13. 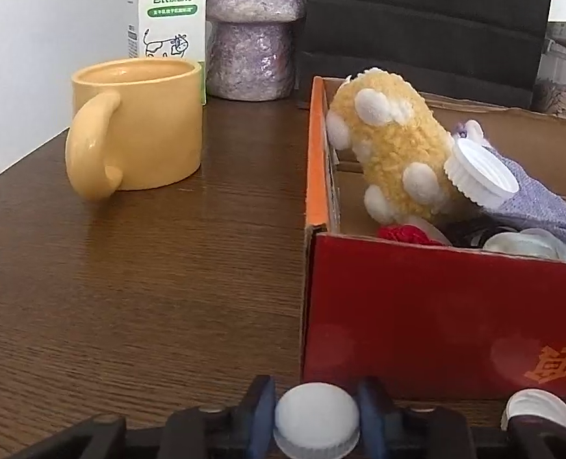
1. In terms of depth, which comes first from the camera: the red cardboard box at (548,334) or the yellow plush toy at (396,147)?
The red cardboard box.
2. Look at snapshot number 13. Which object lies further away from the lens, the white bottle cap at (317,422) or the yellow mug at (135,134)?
The yellow mug.
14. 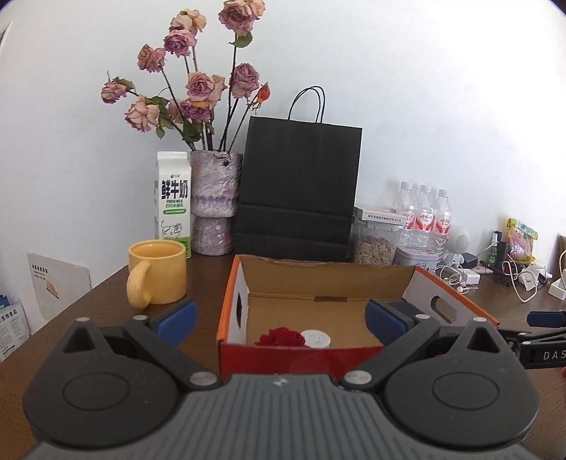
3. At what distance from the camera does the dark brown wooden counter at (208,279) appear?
Around 18.7 inches.
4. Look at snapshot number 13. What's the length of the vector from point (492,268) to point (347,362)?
Around 2.4 inches.
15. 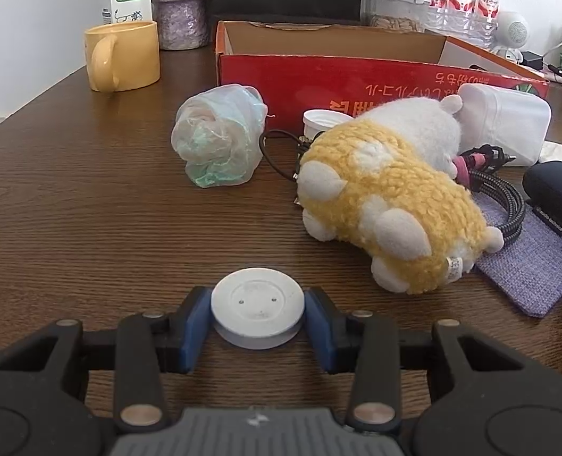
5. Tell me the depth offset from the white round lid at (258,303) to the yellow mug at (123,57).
Around 9.5 inches.
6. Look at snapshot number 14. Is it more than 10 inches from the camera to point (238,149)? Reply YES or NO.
YES.
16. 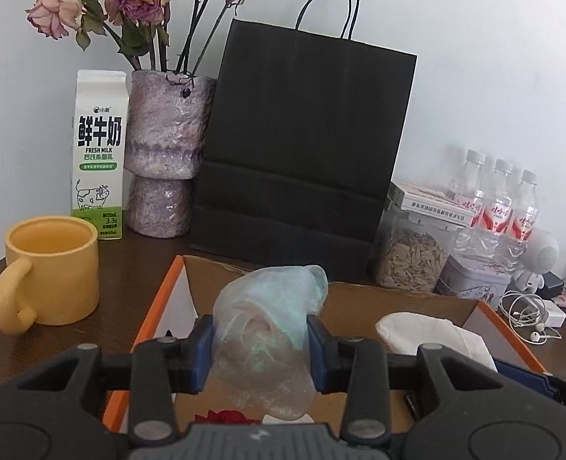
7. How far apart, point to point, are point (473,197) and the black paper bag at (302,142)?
Around 12.0 inches.
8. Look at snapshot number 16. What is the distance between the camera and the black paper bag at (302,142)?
Around 18.5 inches.
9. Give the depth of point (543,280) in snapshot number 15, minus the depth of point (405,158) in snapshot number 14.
-18.2 inches.
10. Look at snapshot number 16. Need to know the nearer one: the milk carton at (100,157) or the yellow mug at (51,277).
The yellow mug.
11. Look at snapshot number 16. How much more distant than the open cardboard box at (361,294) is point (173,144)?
Around 4.6 inches.
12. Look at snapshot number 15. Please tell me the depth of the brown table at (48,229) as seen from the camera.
Around 8.4 inches.
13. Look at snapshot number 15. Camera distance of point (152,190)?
Around 9.9 inches.
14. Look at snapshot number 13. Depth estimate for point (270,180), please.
Around 13.8 inches.
